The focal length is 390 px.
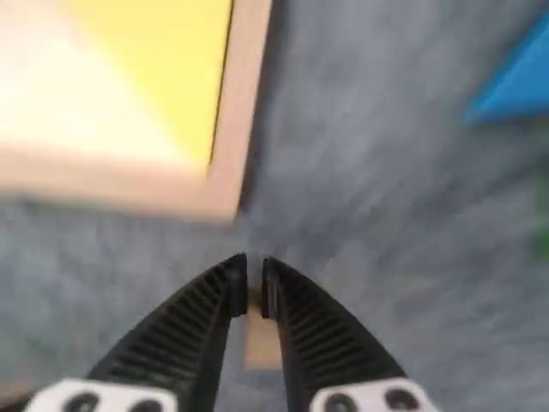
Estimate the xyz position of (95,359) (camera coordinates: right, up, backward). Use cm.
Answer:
(-6.7, -5.4, -13.9)

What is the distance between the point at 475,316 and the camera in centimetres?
13.7

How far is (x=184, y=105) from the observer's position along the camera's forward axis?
0.100 m

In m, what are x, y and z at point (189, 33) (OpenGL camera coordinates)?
(-0.023, 0.042, -0.094)

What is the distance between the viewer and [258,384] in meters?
0.145

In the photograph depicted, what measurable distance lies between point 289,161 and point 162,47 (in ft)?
0.148

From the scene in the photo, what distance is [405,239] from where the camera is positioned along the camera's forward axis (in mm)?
125

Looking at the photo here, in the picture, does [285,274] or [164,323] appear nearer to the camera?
[164,323]

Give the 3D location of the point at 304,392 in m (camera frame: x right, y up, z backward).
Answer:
(0.004, -0.037, -0.078)

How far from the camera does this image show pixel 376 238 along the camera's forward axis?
0.124 metres

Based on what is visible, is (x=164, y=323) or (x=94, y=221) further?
(x=94, y=221)

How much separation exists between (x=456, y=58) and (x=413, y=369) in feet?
0.355

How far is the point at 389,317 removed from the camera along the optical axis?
5.34 inches

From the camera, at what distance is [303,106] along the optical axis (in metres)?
0.110

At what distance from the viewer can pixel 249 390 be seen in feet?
0.478

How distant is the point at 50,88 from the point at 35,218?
40 millimetres

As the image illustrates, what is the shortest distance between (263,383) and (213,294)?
6.0cm

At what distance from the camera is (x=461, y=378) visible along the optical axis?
0.483 feet

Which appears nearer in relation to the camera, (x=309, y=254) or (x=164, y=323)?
(x=164, y=323)
